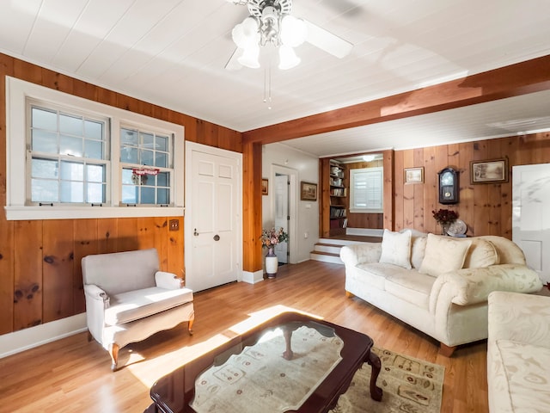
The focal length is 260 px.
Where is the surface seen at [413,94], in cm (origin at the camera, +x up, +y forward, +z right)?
(115, 268, 143)

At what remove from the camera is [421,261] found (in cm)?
304

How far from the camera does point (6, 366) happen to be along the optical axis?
6.57 feet

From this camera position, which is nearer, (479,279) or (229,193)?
(479,279)

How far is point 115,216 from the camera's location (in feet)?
9.12

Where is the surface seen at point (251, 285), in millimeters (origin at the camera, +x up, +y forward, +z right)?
(-1227, 4062, -369)

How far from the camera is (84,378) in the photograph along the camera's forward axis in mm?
1856

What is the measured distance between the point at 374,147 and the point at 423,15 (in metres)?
3.90

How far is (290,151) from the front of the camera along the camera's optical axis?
542 centimetres

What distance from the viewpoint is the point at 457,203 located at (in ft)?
15.9

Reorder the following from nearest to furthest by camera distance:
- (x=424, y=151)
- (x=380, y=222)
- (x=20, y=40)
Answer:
(x=20, y=40)
(x=424, y=151)
(x=380, y=222)

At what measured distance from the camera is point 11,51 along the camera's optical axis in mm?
2137

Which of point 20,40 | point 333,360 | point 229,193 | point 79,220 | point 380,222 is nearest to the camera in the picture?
point 333,360

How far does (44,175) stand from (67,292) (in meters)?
1.13

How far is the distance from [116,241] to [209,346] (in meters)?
1.50

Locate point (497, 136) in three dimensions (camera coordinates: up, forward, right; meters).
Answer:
(1.19, 4.42, 3.77)

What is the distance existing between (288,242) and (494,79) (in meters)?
4.12

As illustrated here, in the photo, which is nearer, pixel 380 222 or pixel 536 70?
pixel 536 70

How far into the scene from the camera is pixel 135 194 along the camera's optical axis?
3031 mm

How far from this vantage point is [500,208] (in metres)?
4.43

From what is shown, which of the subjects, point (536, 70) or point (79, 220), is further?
point (79, 220)

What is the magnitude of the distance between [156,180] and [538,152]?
18.8 ft

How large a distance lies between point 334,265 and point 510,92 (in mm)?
3943
